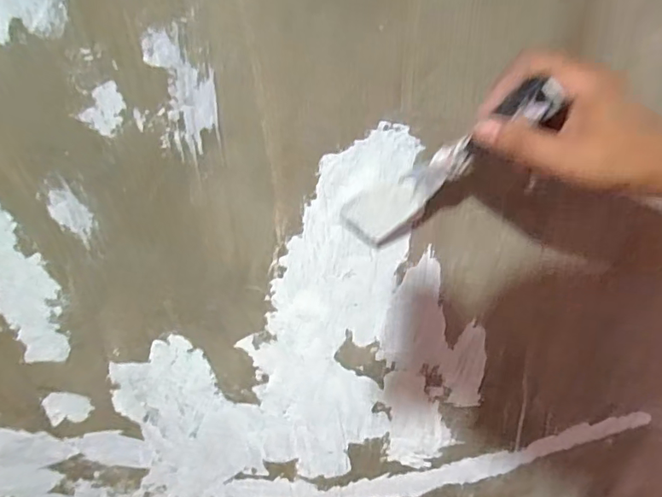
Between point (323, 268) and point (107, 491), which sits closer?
point (323, 268)

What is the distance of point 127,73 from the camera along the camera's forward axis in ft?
1.322

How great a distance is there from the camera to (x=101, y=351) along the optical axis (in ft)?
1.845

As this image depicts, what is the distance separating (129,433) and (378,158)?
0.464 m

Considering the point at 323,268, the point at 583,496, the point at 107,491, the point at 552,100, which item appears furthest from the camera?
the point at 583,496

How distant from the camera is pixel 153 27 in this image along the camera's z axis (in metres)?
0.386

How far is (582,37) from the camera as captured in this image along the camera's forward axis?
0.432 m

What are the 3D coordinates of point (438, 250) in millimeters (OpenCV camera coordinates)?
(109, 2, 523)

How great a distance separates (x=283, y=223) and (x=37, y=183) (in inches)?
8.49

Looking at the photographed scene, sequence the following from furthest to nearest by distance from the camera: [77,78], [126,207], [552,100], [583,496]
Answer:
[583,496]
[126,207]
[77,78]
[552,100]

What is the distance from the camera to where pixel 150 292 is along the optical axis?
52.0 centimetres

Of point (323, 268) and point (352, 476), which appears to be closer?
point (323, 268)

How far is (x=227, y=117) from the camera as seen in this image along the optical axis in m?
0.432

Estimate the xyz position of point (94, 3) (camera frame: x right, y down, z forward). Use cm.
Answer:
(-17.1, -17.7, 37.4)

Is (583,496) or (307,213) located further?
(583,496)

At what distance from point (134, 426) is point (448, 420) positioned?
1.308 feet

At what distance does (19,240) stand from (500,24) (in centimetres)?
46.1

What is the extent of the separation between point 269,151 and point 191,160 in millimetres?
68

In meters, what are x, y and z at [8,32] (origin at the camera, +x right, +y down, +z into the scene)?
(-0.236, -0.158, 0.378)

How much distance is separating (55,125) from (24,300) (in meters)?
0.196

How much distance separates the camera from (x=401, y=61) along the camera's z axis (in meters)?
0.424

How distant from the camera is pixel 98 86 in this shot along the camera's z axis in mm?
407

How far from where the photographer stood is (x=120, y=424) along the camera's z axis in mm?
634
